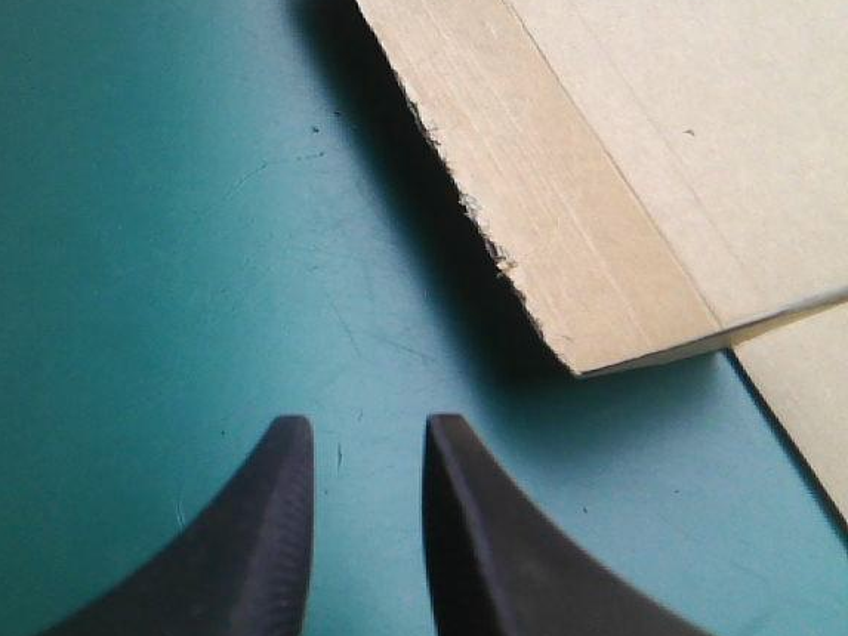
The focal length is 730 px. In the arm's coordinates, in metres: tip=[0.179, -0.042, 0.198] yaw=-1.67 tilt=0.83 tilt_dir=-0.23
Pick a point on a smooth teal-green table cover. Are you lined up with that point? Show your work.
Smooth teal-green table cover: pixel (185, 229)
Where the gripper would land if lowered vertically: (321, 555)
Error right in the picture ≈ -0.054 m
Error up in the picture ≈ 0.120 m
Picture right, in the arm's axes = (cos(yaw), sin(yaw)) = (cos(-1.67), sin(-1.67)) = (-0.099, -0.995)
Picture up, in the arm's axes = (-sin(yaw), cos(yaw)) = (0.995, -0.099)
Move = error right · picture right + error up · picture up = -0.054 · (-0.099, -0.995) + 0.120 · (0.995, -0.099) = (0.125, 0.042) m
Goal = tip + move = (0.179, -0.042) + (0.125, 0.042) = (0.304, 0.000) m
Distance to move = √(0.125² + 0.042²) = 0.132 m
Lined up (within 0.02 m)? 0.132 ≥ 0.02, so no
